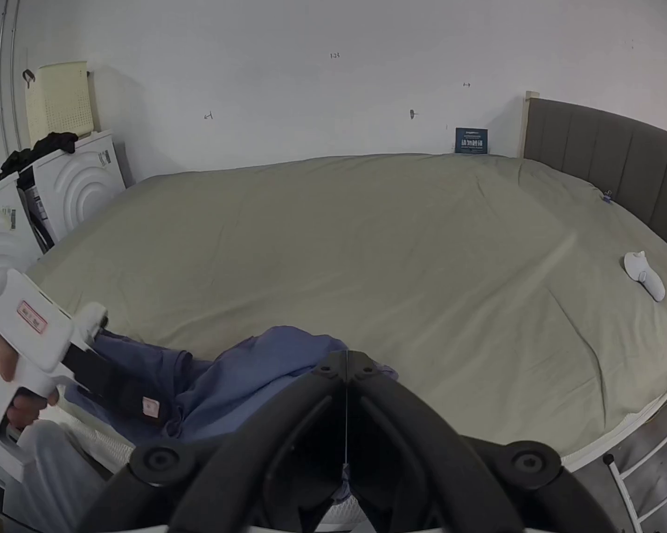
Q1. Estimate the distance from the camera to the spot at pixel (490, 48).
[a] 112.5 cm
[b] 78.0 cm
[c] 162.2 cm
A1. b

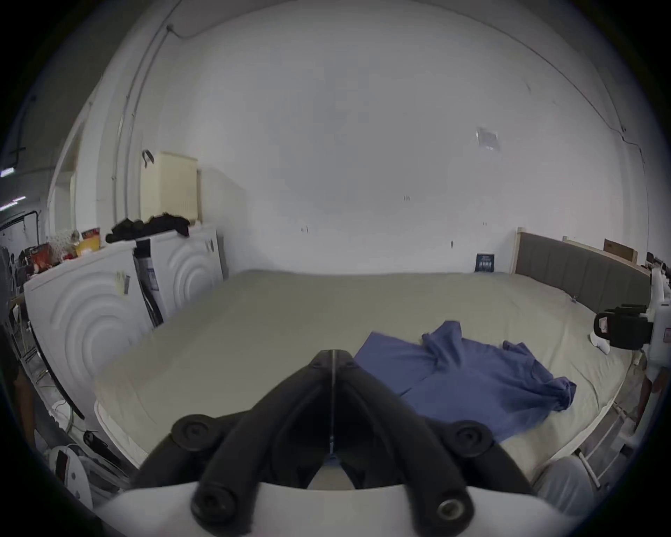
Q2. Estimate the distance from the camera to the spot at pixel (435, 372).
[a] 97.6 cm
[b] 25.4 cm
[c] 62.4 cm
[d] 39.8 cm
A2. d

